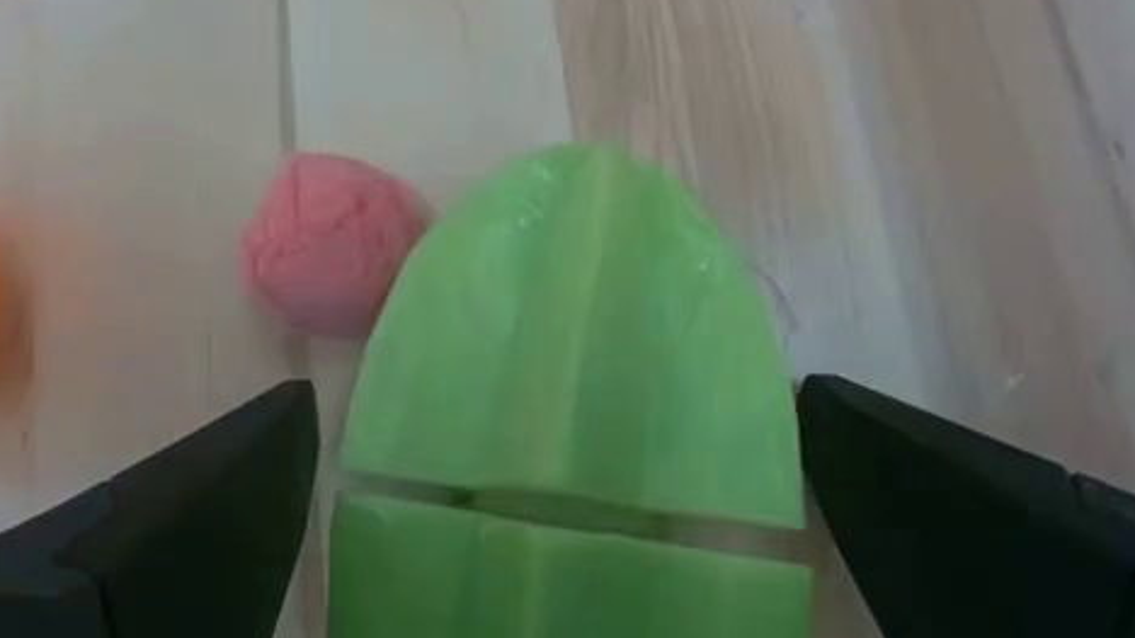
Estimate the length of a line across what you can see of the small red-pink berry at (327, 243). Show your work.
Real size ~ 2.2 cm
Edge pixels: (284, 322), (370, 167)
Size in pixels = sqrt((370 - 284)**2 + (322 - 167)**2) = 177 px
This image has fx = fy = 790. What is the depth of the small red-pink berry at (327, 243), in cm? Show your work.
Depth = focal length * real size / size in pixels = 790 * 2.2 / 177 = 9.8 cm
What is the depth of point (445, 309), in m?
0.08
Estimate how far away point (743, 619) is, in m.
0.07
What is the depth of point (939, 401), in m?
0.11
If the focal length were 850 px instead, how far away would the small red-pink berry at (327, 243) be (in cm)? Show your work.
Depth = focal length * real size / size in pixels = 850 * 2.2 / 177 = 10.6 cm
